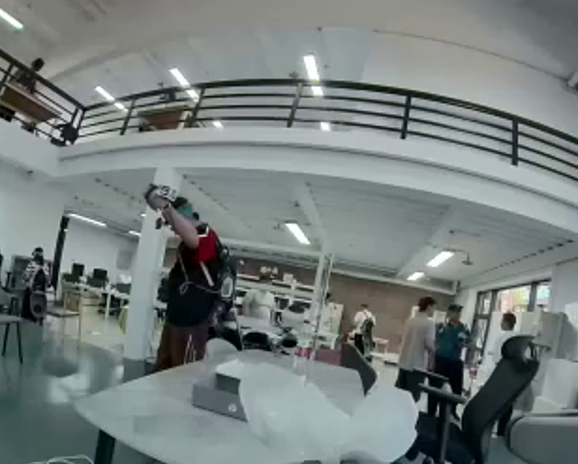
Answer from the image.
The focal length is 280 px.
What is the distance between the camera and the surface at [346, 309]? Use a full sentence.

From the look of it, the surface at [346, 309] is 18.6 feet from the camera.

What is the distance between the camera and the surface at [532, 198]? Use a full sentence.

From the look of it, the surface at [532, 198] is 7.8 feet from the camera.

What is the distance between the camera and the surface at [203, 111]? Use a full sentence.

From the look of it, the surface at [203, 111] is 13.1 feet from the camera.

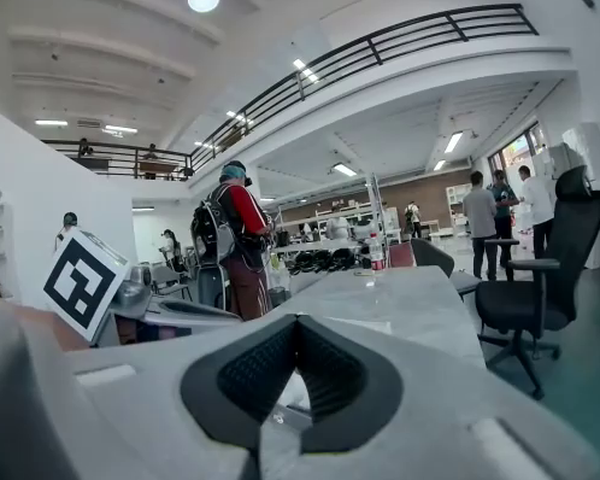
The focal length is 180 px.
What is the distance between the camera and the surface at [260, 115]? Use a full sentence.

From the look of it, the surface at [260, 115] is 9.8 feet from the camera.

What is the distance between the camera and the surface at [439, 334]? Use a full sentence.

From the look of it, the surface at [439, 334] is 1.2 feet from the camera.

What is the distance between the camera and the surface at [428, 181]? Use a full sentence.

From the look of it, the surface at [428, 181] is 14.3 feet from the camera.

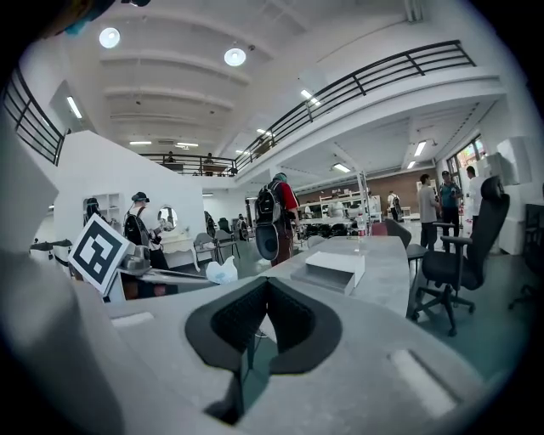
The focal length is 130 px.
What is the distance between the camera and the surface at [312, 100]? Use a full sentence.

From the look of it, the surface at [312, 100] is 8.0 feet from the camera.

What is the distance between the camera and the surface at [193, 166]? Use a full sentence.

From the look of it, the surface at [193, 166] is 15.1 feet from the camera.

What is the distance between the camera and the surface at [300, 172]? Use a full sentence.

From the look of it, the surface at [300, 172] is 15.5 feet from the camera.

